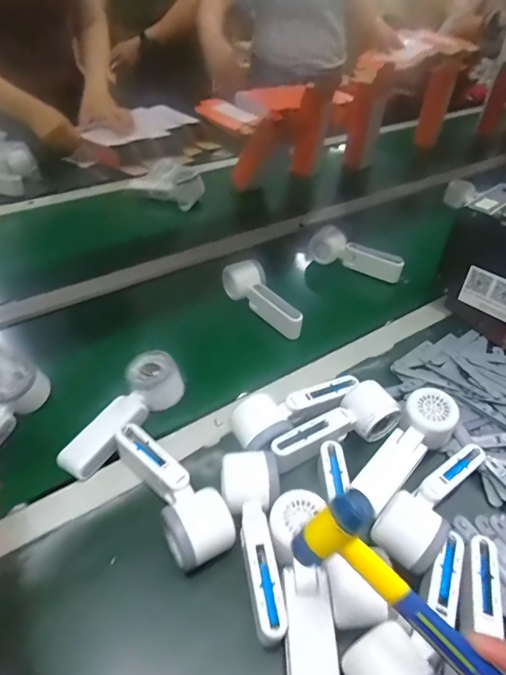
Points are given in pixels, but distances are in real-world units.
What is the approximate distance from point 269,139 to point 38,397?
80.9 centimetres

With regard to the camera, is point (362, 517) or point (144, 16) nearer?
point (362, 517)

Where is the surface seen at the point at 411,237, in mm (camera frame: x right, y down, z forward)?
(372, -235, 1071)

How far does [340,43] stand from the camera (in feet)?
5.232

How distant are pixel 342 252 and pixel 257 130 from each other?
443 millimetres

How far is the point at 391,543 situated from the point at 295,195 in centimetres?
94.3

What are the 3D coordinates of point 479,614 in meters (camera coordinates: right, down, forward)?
(0.184, 0.225, 0.372)

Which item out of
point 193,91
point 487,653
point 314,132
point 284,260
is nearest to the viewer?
point 487,653

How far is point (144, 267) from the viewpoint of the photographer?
32.07 inches

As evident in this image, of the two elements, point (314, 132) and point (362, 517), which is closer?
point (362, 517)

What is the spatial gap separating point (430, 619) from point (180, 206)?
0.860 metres

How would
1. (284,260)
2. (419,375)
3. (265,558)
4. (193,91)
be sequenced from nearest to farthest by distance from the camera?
(265,558) → (419,375) → (284,260) → (193,91)

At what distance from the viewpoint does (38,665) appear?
36.7 cm

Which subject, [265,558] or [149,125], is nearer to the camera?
[265,558]

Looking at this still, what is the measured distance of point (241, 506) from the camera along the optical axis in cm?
43.9

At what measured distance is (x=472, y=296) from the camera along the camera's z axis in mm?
668

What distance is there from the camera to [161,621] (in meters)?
0.402

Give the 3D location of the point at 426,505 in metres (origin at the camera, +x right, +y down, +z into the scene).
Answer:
(0.167, 0.161, 0.440)

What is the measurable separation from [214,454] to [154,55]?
145.6 centimetres

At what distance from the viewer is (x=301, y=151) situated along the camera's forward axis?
3.593 ft

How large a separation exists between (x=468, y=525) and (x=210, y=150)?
1.093 metres

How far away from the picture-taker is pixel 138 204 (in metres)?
1.017

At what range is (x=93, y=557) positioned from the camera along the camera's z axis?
42.7 cm
